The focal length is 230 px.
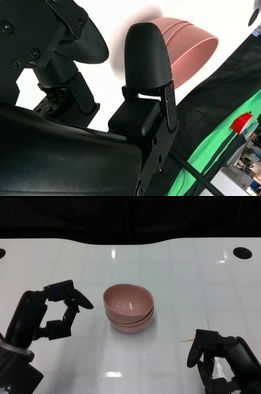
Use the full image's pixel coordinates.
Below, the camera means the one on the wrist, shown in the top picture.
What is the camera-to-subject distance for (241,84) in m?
0.909

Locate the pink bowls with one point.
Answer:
(190, 52)

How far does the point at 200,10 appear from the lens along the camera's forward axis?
45.1 centimetres

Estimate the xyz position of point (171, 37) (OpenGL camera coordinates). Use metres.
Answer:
(0.055, 0.081, -0.308)

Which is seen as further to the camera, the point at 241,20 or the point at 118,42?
the point at 241,20

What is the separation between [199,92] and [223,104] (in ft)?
0.336

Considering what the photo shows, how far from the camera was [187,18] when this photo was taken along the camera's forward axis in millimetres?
433

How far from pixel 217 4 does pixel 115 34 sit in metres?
0.289

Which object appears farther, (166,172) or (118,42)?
(166,172)

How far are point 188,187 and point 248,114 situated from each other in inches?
15.02

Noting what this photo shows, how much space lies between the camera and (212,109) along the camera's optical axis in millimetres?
886

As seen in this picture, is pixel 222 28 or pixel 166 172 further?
pixel 166 172

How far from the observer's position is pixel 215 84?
920 mm

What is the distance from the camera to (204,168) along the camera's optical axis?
40.37 inches

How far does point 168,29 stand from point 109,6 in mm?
84

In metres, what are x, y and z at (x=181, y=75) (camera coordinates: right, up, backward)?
(0.087, 0.039, -0.397)

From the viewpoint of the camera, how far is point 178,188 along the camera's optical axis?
2.777 feet

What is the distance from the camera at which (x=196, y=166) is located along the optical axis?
87.5cm
